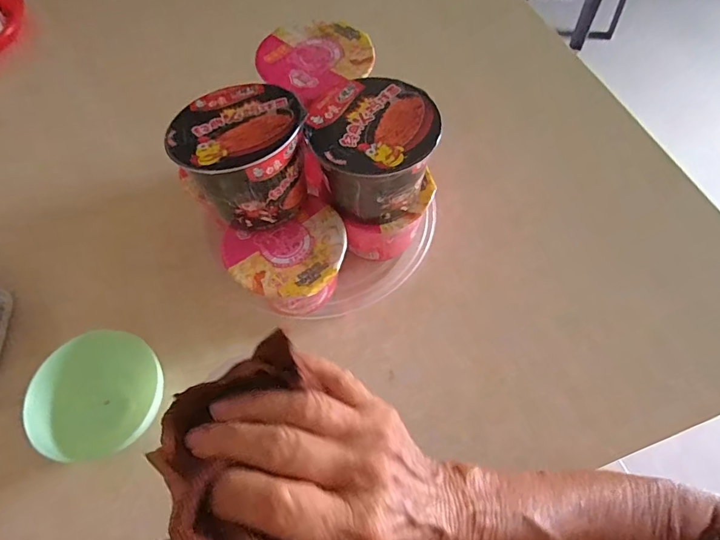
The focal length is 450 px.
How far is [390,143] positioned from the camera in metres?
0.320

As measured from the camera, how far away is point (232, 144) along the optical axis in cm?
31.1

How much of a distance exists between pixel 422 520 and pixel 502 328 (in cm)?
22.6

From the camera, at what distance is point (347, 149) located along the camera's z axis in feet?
1.048

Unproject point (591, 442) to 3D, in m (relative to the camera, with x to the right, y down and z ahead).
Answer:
(0.189, 0.141, 0.366)

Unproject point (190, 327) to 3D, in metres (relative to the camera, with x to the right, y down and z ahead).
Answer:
(-0.157, 0.053, 0.417)

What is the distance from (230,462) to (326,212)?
0.221m

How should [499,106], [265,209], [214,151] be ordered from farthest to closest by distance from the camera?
[499,106]
[265,209]
[214,151]

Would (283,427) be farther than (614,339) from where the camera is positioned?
No

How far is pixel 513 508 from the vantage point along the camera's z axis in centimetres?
24.6

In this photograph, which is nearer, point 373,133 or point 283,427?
point 283,427

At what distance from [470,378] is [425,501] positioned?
177 millimetres

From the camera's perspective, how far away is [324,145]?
0.321 meters

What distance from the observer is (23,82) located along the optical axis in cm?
64.6

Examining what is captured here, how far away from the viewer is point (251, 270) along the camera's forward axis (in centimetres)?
34.9

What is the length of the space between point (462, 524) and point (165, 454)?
0.152 metres

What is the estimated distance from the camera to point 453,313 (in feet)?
1.357

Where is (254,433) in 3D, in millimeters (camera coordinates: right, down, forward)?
(-47, 74, 202)

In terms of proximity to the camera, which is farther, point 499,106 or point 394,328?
point 499,106

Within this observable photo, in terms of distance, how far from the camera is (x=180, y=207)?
47.8 cm

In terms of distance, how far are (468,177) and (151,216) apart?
1.130 feet

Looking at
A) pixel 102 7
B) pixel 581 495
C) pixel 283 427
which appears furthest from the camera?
pixel 102 7

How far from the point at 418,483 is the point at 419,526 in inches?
0.79
